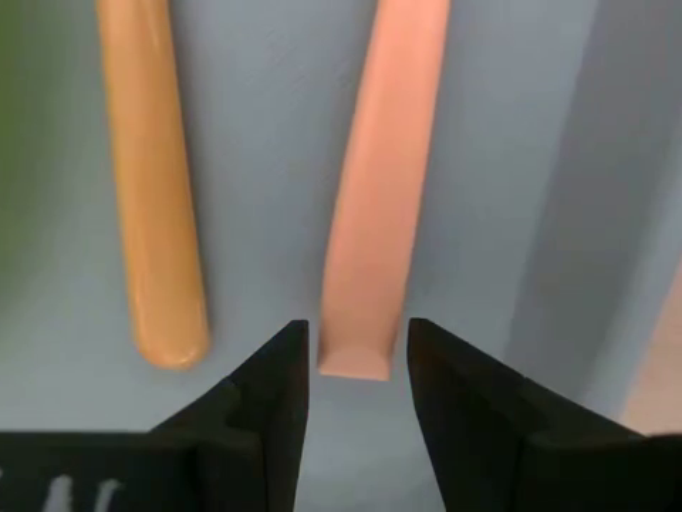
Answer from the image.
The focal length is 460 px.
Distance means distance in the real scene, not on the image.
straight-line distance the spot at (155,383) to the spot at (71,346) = 3 centimetres
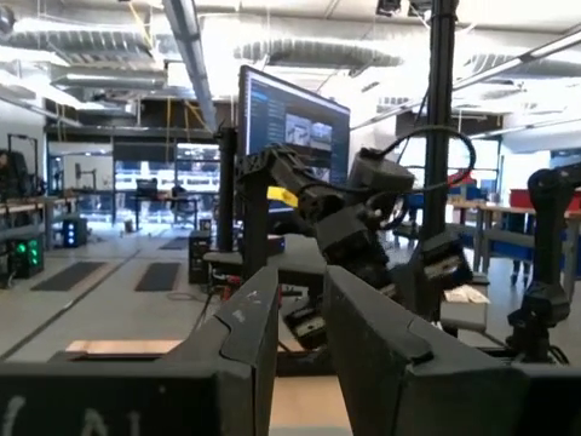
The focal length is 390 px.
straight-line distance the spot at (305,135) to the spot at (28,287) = 364 centimetres
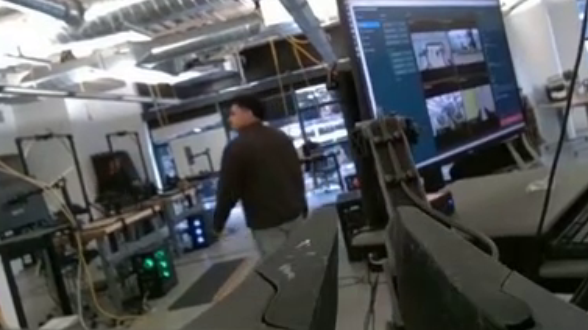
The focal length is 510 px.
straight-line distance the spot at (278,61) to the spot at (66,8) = 254 centimetres
